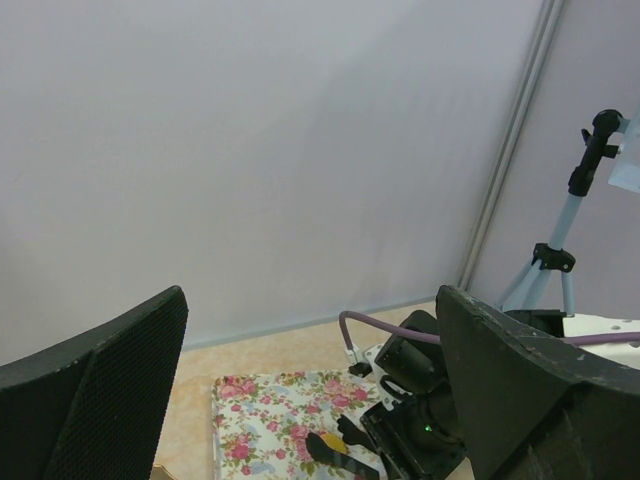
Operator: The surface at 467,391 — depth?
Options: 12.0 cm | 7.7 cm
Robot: 12.0 cm
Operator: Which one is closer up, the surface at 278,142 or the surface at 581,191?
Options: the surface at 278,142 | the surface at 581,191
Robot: the surface at 581,191
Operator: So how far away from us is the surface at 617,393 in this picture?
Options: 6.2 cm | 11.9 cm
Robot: 6.2 cm
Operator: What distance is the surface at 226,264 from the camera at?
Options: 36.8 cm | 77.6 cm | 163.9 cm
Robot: 77.6 cm
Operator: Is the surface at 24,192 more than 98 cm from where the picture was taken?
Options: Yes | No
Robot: No
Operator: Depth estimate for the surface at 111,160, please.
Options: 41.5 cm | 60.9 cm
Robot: 60.9 cm
